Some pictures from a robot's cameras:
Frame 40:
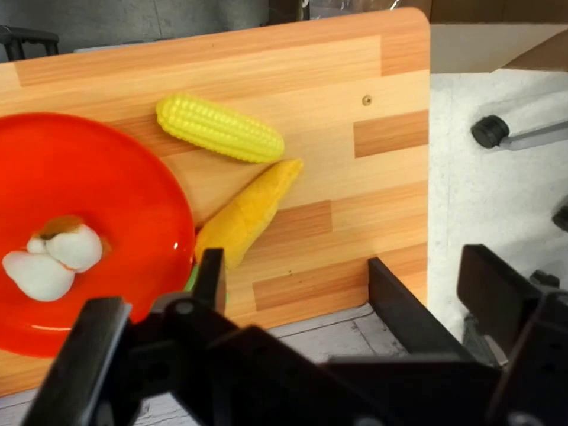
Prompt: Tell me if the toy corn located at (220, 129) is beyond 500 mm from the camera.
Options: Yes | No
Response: No

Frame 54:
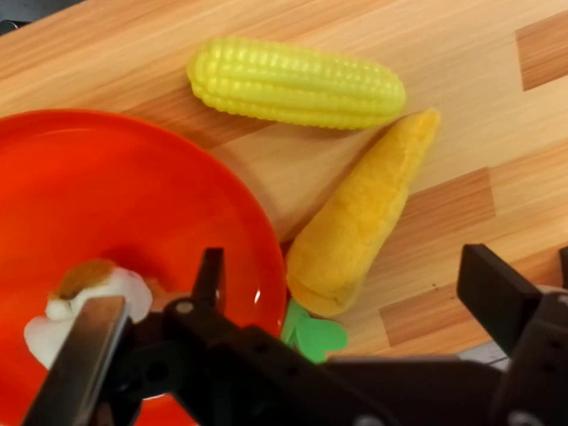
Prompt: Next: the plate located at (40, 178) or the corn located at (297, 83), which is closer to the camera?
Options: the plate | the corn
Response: the corn

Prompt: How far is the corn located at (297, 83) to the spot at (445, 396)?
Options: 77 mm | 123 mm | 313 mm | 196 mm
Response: 123 mm

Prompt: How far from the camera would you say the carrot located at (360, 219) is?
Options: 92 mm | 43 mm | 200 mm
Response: 200 mm

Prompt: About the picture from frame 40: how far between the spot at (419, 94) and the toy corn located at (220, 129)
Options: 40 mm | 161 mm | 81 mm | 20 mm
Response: 161 mm

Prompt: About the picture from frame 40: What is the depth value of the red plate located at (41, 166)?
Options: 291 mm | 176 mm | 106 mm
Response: 291 mm

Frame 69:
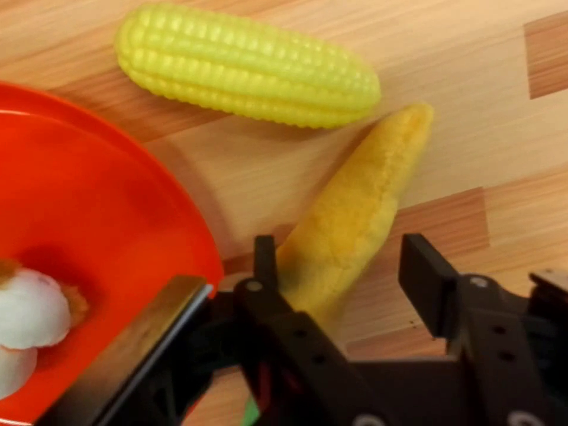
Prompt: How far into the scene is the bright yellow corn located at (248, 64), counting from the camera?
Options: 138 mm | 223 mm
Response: 138 mm

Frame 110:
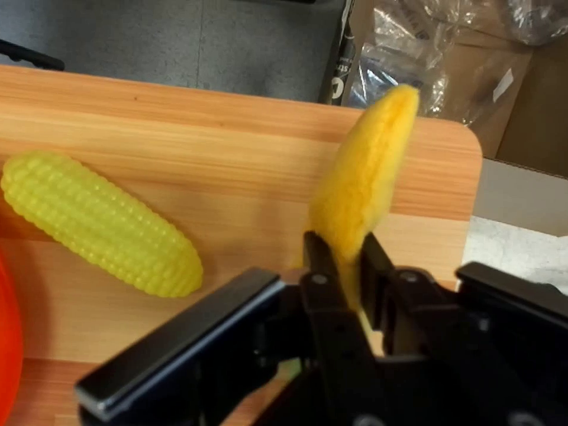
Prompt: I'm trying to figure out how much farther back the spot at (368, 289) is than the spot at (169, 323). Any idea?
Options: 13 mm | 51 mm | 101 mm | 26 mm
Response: 51 mm

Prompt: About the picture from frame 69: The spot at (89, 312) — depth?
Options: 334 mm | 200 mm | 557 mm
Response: 200 mm

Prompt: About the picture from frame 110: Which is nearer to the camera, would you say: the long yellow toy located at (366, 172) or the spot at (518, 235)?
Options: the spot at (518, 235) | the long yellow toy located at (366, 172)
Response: the long yellow toy located at (366, 172)

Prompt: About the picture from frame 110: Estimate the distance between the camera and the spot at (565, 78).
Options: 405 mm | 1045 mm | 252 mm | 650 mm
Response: 650 mm

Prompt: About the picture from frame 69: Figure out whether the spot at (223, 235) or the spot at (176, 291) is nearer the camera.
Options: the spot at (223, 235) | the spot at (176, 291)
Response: the spot at (176, 291)

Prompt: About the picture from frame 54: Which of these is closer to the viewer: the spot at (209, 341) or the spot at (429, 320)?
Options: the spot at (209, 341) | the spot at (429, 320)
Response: the spot at (209, 341)

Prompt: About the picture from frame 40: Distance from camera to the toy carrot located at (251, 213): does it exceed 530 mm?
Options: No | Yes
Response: No

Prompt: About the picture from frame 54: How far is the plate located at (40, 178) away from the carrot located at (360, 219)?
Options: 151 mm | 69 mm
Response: 151 mm

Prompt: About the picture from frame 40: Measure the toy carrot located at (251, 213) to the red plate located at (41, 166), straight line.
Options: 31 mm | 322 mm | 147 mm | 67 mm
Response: 147 mm

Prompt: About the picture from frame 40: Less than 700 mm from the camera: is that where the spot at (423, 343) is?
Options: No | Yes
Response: Yes

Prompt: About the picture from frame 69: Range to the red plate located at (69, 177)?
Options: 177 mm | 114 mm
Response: 177 mm

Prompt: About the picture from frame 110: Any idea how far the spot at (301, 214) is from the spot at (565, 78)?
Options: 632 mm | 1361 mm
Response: 632 mm

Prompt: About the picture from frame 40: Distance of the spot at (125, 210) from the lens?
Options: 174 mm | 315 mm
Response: 315 mm

